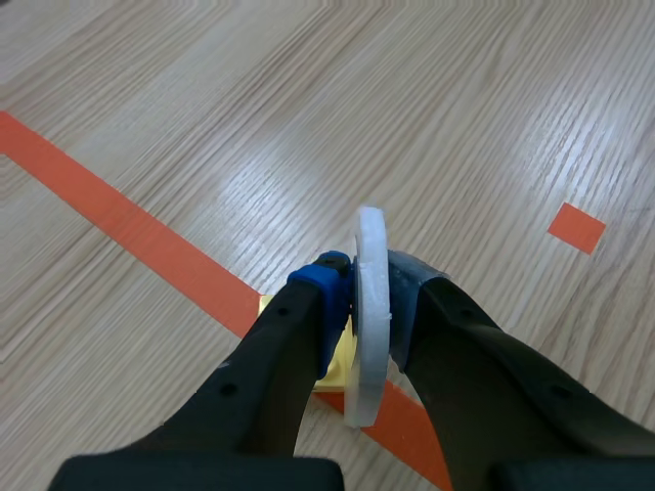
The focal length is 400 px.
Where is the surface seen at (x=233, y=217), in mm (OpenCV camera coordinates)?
(-47, -17, 196)

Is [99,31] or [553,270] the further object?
[99,31]

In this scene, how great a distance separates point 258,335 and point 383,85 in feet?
0.597

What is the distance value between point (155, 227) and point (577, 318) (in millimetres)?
194

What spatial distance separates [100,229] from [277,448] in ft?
0.561

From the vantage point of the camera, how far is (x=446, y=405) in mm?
90

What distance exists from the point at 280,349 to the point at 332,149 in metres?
0.148

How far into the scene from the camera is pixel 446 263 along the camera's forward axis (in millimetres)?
176

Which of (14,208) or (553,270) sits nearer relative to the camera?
(553,270)

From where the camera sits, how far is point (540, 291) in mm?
168

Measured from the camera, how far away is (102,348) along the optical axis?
0.175 m

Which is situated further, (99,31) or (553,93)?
(99,31)

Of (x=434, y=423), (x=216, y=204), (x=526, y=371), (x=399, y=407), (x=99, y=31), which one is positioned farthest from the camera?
(x=99, y=31)

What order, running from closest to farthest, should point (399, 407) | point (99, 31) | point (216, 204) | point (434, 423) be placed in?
point (434, 423) < point (399, 407) < point (216, 204) < point (99, 31)

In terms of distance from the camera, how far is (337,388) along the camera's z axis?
0.497ft

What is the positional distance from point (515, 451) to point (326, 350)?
0.179 feet

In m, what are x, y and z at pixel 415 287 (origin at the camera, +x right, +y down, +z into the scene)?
(0.021, 0.009, 0.102)

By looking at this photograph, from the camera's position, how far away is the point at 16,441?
163 millimetres

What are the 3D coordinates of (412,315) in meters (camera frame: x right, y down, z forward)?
(0.021, 0.016, 0.104)

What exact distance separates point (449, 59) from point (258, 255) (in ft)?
0.502

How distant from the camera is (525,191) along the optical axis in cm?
18.7

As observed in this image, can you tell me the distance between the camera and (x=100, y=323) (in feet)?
0.590

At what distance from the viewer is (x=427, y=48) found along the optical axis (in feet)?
0.751
